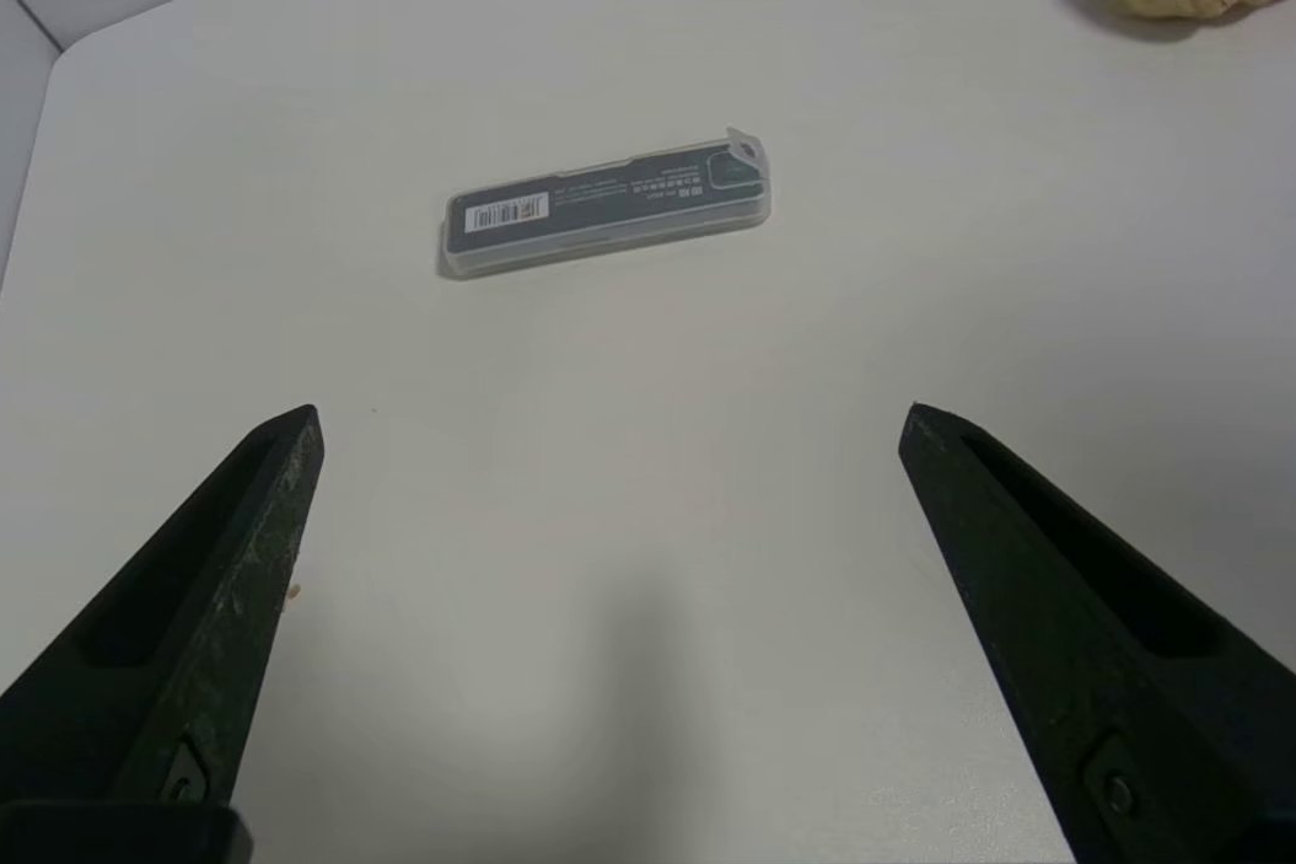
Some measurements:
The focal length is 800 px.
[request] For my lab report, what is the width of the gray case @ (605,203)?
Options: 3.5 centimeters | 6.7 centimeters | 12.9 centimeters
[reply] 3.5 centimeters
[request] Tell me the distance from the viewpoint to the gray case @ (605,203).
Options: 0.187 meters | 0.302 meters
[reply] 0.302 meters
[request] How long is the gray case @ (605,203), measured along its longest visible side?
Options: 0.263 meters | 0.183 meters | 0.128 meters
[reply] 0.128 meters
